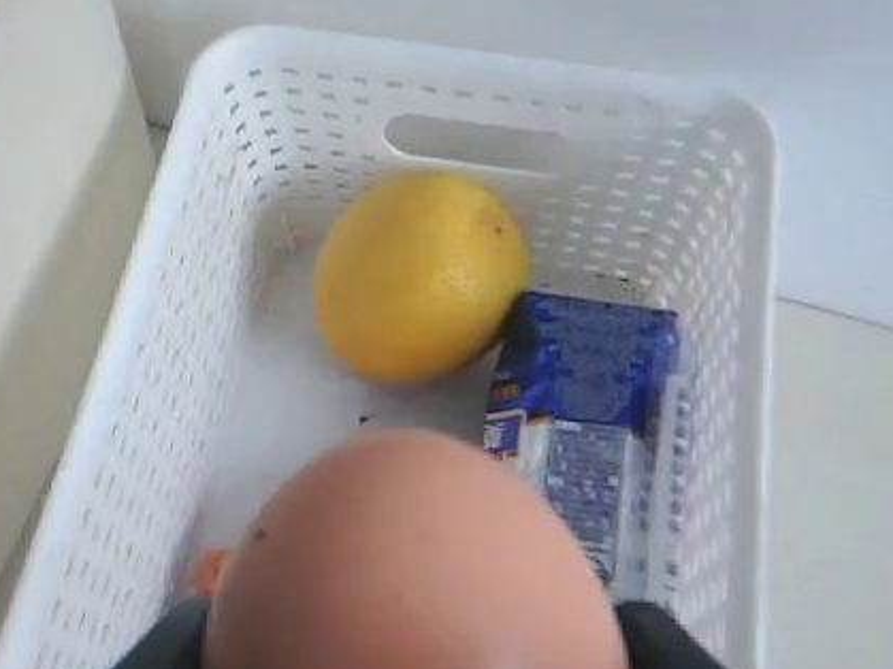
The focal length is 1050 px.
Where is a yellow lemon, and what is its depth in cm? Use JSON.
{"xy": [423, 267], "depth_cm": 27.8}
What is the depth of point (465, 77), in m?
0.274
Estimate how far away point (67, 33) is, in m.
0.240
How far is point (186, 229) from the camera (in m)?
0.264
